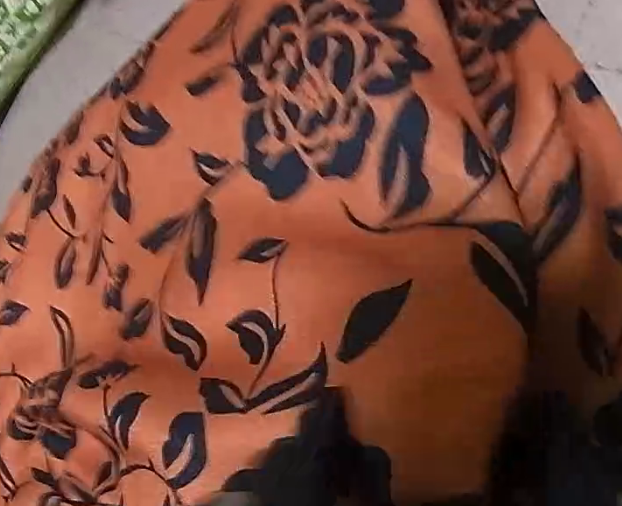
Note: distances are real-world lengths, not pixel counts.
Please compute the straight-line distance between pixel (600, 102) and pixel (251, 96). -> about 4.4 in
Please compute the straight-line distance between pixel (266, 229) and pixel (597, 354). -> about 3.7 in
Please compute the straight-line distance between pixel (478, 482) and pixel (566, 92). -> about 4.1 in
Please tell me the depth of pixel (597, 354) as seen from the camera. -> about 4.1 in
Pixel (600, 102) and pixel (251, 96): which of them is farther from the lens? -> pixel (251, 96)
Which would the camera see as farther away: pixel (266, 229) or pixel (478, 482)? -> pixel (266, 229)
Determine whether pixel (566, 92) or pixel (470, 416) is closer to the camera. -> pixel (470, 416)
